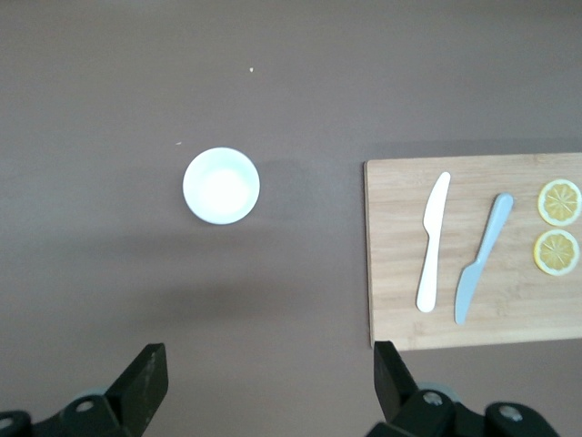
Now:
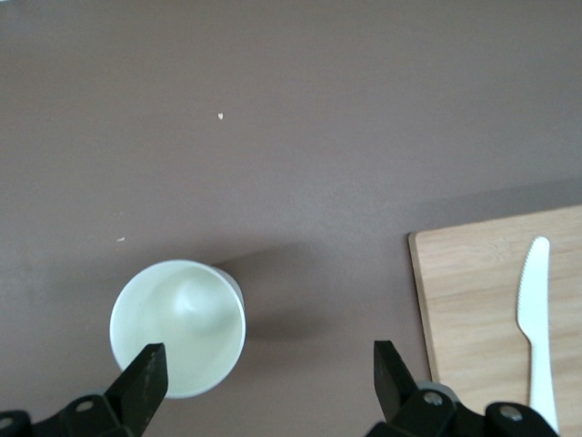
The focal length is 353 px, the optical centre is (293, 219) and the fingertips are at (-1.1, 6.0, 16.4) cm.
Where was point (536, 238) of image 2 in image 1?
[443, 172]
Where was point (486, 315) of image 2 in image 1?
[404, 216]
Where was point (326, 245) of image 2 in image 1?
[311, 162]
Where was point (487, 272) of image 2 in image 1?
[409, 190]
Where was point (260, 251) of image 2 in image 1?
[269, 162]
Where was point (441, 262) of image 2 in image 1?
[381, 180]
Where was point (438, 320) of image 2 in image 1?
[374, 215]
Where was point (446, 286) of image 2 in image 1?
[382, 195]
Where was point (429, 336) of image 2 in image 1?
[368, 225]
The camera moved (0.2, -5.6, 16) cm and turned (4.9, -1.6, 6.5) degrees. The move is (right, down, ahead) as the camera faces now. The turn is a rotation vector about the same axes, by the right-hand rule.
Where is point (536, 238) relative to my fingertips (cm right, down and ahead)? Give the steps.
Match in image 1: (443, 172)
Lens distortion: small
Without the rotation = (443, 172) rotated by (-4.9, 1.6, -6.5) degrees = (449, 185)
Disparity in x = 449 - 536 = -87 px
Pixels from centre = 449 - 293 = 156 px
Depth = (focal length · move right - pixels from centre · move ahead) / disparity = (353 · 0.2 - 156 · 16) / (-87) = (70.6 - 2496) / (-87) = -2425.4 / (-87) = 27.9 cm
Right of the camera ≈ 19.5 cm
Down from the camera ≈ 1.5 cm
Offset = (right, down, depth) - fingertips = (19.5, 1.5, 27.9) - (-1.1, 6.0, 16.4) = (20.6, -4.5, 11.5) cm
Between the fingers? no
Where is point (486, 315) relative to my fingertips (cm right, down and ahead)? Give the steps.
Match in image 1: (404, 216)
Lens distortion: small
Without the rotation = (404, 216) rotated by (-4.9, 1.6, -6.5) degrees = (416, 233)
Disparity in y = 233 - 315 = -82 px
Pixels from centre = 233 - 219 = 14 px
Depth = (focal length · move down - pixels from centre · move ahead) / disparity = (353 · (-5.6) - 14 · 16) / (-82) = (-1976.8 - 224) / (-82) = -2200.8 / (-82) = 26.8 cm
Right of the camera = (x - centre x) · depth / focal length = (486 - 293) · 26.8 / 353 = 14.7 cm
Down from the camera = (y - centre y) · depth / focal length = (315 - 219) · 26.8 / 353 = 7.3 cm
Offset = (right, down, depth) - fingertips = (14.7, 7.3, 26.8) - (-1.1, 6.0, 16.4) = (15.8, 1.3, 10.4) cm
Between the fingers? no
